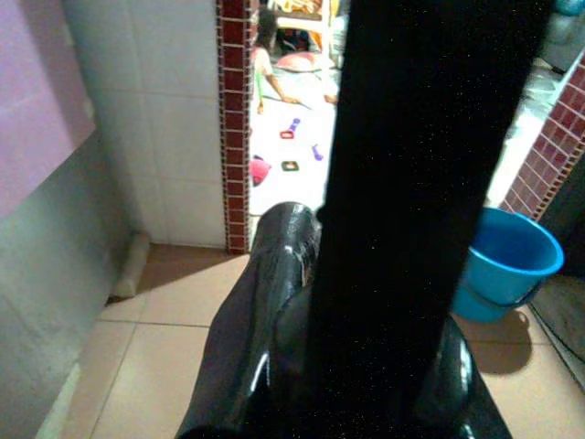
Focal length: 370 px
> What distance is the spot at (211,192) from the camera at? Round it. Tell me briefly.
39 in from the camera.
> Depth reading at the spot at (64,72)? Round it. Tell me briefly.
Its depth is about 25 in.
> Give the depth of the spot at (176,168) relative to the camera. Round it. Tell me briefly.
Estimated at 37 in.
> Is the spot at (530,212) located more distant from the camera compared to the spot at (133,101)?
Yes
> how far away is the spot at (22,197) from the camera in this shot
Round it. Tell me briefly.
Roughly 22 in from the viewpoint.
> Range to the spot at (546,386)? Round it. Tell me briefly.
Estimated at 34 in.
